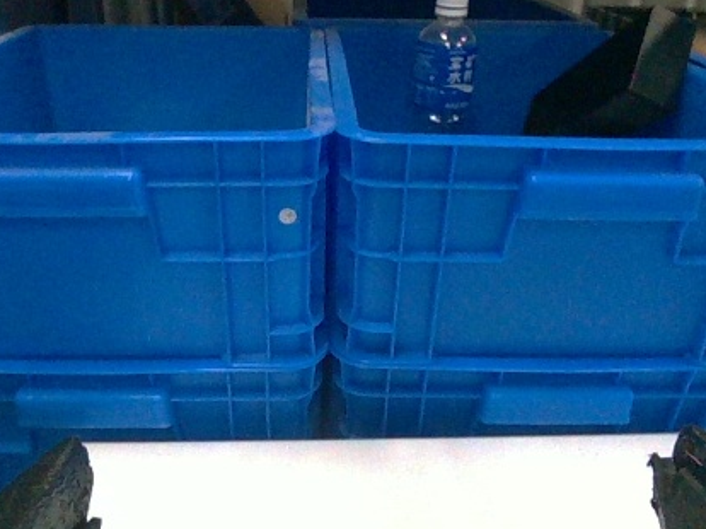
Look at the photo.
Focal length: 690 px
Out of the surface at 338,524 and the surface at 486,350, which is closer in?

the surface at 338,524

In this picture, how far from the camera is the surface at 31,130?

70.7 centimetres

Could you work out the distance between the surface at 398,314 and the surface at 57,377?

23.1 centimetres

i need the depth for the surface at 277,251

42.5 centimetres

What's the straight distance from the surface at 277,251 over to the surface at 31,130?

42.5 centimetres

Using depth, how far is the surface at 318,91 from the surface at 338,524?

29.1 centimetres

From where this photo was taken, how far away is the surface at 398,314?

45.5 centimetres

